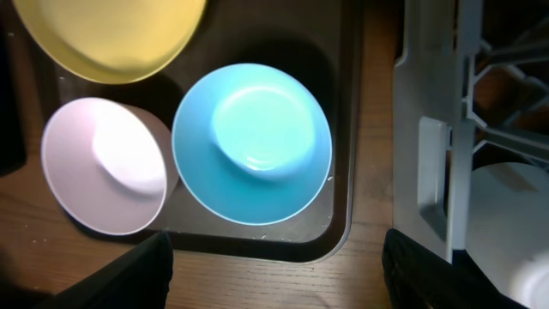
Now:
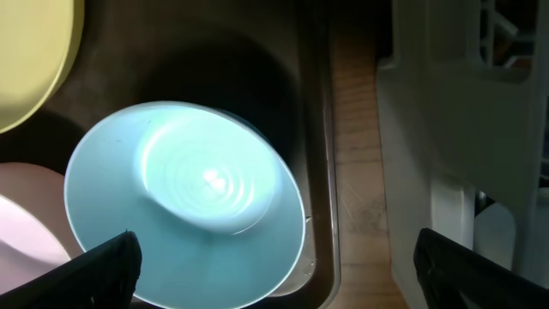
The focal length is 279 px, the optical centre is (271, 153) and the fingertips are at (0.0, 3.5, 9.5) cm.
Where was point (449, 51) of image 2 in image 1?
[429, 43]
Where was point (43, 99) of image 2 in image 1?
[167, 63]
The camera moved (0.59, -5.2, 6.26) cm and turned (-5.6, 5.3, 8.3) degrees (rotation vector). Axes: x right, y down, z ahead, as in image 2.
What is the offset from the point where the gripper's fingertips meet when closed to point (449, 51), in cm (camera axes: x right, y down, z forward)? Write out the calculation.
Same point in image 1: (429, 43)
Lens distortion: small
With the camera's turn undone = (429, 43) rotated by (5.6, -5.3, -8.3) degrees = (384, -4)
Shift in x = 384 − 449 = -65 px
Pixels from centre = 384 − 271 = 113 px
Depth = (focal length × move right − pixels from centre × move ahead) ÷ shift = (279 × 0.59 − 113 × 6.26) ÷ (-65) = (164.61 − 707.38) ÷ (-65) = -542.77 ÷ (-65) = 8.4 cm
Right of the camera = (x − centre x) × depth ÷ focal length = (449 − 271) × 8.4 ÷ 279 = 5.4 cm
Down from the camera = (y − centre y) × depth ÷ focal length = (51 − 153) × 8.4 ÷ 279 = -3.1 cm
From the fingertips = (right, down, depth) − fingertips = (5.4, -3.1, 8.4) − (0.0, 3.5, 9.5) = (5.4, -6.6, -1.1) cm
Between the fingers? no
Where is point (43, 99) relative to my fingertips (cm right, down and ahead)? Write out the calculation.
Same point in image 1: (167, 63)
Lens distortion: small
With the camera's turn undone = (167, 63) rotated by (5.6, -5.3, -8.3) degrees = (117, 47)
Shift in x = 117 − 43 = 74 px
Pixels from centre = 117 − 271 = -154 px
Depth = (focal length × move right − pixels from centre × move ahead) ÷ shift = (279 × 0.59 − (-154) × 6.26) ÷ 74 = (164.61 − (-964.04)) ÷ 74 = 1128.65 ÷ 74 = 15.3 cm
Right of the camera ≈ -12.7 cm
Down from the camera ≈ -3.0 cm
From the fingertips = (right, down, depth) − fingertips = (-12.7, -3.0, 15.3) − (0.0, 3.5, 9.5) = (-12.7, -6.5, 5.8) cm
Between the fingers? no
